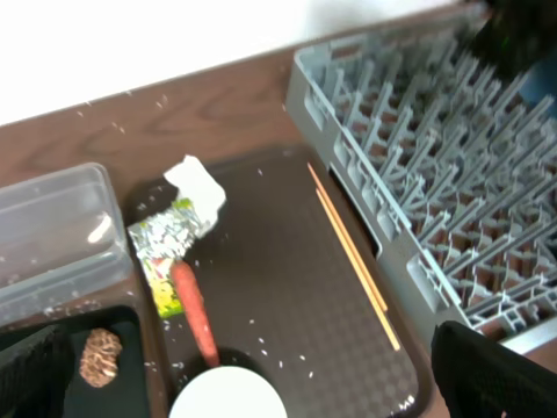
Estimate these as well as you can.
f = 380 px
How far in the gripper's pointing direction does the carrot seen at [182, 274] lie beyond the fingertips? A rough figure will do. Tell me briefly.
31 centimetres forward.
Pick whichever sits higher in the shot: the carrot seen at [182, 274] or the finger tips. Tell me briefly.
The carrot seen at [182, 274] is higher in the shot.
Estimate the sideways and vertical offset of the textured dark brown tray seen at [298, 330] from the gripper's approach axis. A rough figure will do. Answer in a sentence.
The gripper should go 6 centimetres right and 26 centimetres down.
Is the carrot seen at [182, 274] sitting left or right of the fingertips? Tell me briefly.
Left, as far as I can tell.
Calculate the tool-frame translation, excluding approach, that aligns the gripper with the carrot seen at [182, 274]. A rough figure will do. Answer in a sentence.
Aligning the claw with the carrot seen at [182, 274] in the gripper's frame takes 9 centimetres left and 20 centimetres down.
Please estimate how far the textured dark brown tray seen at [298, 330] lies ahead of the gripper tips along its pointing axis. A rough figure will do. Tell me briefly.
Looks like 28 centimetres.
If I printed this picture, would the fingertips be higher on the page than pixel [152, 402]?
Yes.
